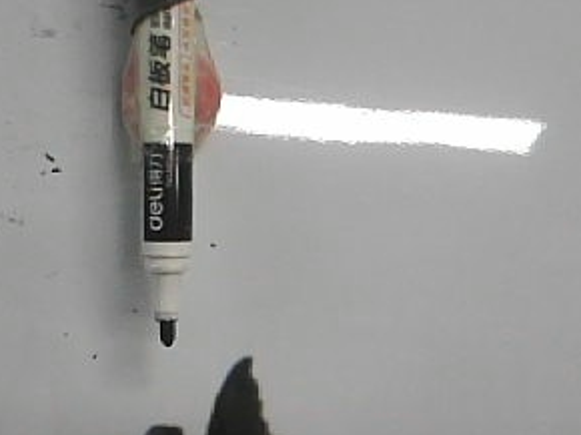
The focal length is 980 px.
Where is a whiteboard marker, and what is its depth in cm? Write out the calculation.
Pixel: (167, 77)
Opposite edges: (135, 96), (196, 94)
Span in the image = sqrt((196 - 135)**2 + (96 - 94)**2) = 61 px
True span ~ 1.7 cm
Distance from the camera = focal length * true span / span in the image = 980 * 1.7 / 61 = 27.3 cm
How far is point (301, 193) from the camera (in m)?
0.302
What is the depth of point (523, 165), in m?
0.306
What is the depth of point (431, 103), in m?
0.302
